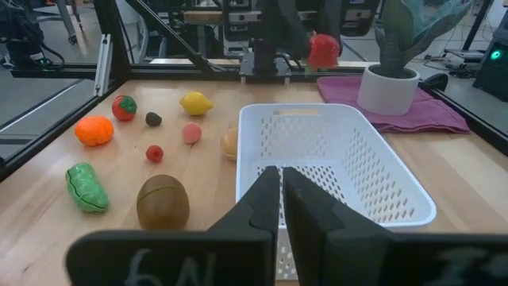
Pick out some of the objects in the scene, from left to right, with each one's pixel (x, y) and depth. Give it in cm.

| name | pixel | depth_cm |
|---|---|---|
| green pea pod toy | [82, 183] | 29.8 |
| orange fruit | [90, 130] | 39.4 |
| red strawberry | [124, 107] | 46.1 |
| small red berry | [154, 153] | 37.2 |
| brown kiwi | [163, 203] | 25.4 |
| yellow lemon | [194, 103] | 48.0 |
| red strawberry | [325, 48] | 25.9 |
| white plastic basket | [335, 146] | 36.2 |
| white potted plant | [389, 87] | 47.5 |
| purple cloth | [426, 113] | 49.1 |

